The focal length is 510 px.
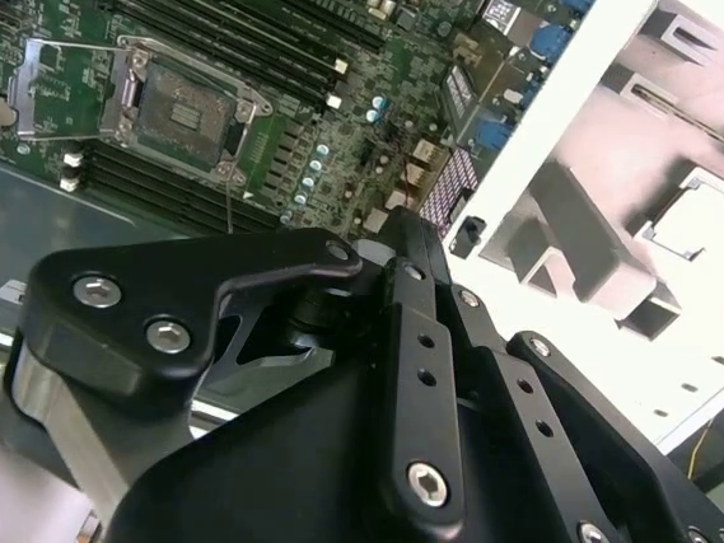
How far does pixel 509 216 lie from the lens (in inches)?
14.95

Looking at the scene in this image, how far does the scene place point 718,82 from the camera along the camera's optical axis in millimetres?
317

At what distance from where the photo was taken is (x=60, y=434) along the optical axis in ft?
0.24

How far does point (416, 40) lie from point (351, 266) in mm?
242

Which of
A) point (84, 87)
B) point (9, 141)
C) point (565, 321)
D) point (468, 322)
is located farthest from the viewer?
point (565, 321)

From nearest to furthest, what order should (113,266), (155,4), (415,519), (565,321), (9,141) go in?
1. (415,519)
2. (113,266)
3. (155,4)
4. (9,141)
5. (565,321)

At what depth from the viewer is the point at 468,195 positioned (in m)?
0.20

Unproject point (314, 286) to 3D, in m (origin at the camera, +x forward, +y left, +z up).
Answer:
(0.105, 0.010, -0.003)

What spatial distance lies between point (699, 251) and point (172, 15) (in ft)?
1.31

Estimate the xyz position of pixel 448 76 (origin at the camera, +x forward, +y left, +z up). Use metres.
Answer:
(0.301, -0.052, 0.118)

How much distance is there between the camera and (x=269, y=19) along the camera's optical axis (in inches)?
11.87

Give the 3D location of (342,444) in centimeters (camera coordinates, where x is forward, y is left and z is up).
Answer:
(7.3, 0.3, -2.5)

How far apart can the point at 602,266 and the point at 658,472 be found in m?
0.18

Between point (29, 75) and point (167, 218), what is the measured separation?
0.13m

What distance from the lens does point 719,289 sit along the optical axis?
1.344 ft

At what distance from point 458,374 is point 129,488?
66mm

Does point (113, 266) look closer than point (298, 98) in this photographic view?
Yes

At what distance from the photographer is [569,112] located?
17.6 centimetres

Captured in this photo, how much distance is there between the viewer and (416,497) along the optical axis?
2.40 inches

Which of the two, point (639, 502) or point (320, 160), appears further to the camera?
point (320, 160)

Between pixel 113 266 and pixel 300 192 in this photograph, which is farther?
pixel 300 192

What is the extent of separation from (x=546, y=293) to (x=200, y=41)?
0.29 meters

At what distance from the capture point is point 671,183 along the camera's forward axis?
0.35 metres
